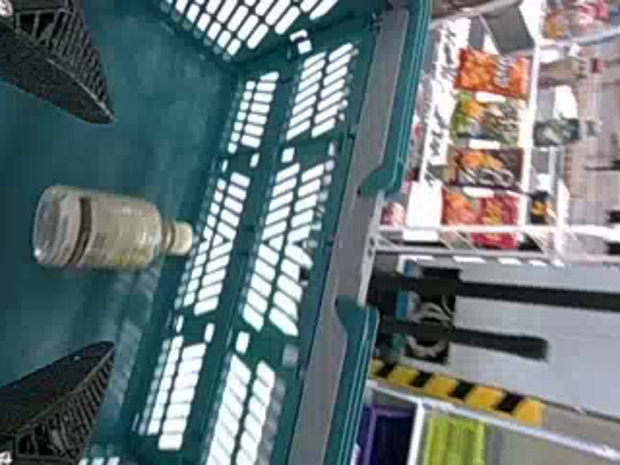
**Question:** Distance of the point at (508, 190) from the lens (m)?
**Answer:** 1.38

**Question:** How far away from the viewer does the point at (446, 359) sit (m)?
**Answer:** 2.02

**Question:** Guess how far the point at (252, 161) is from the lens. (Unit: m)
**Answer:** 0.42

